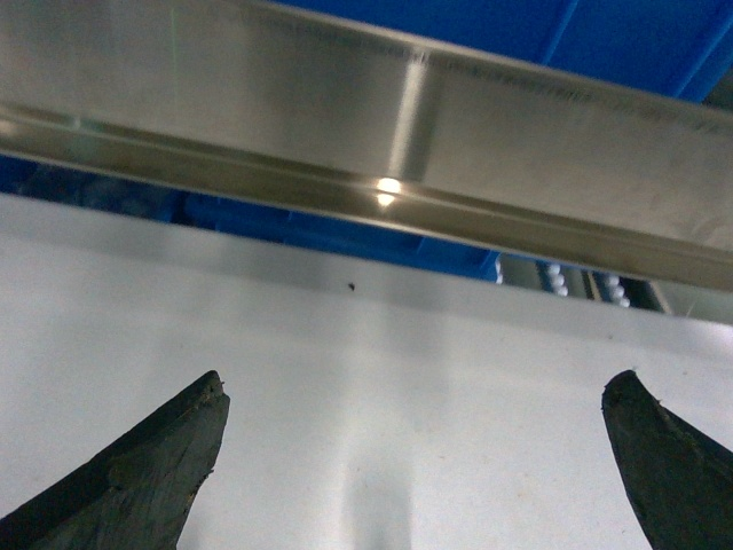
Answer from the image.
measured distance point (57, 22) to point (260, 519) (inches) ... 9.2
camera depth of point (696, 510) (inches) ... 3.0
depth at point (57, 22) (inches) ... 7.0
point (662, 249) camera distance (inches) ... 10.0
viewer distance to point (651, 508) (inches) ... 3.5
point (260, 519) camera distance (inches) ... 8.9
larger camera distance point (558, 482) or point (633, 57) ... point (558, 482)
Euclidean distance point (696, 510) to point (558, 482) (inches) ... 8.4
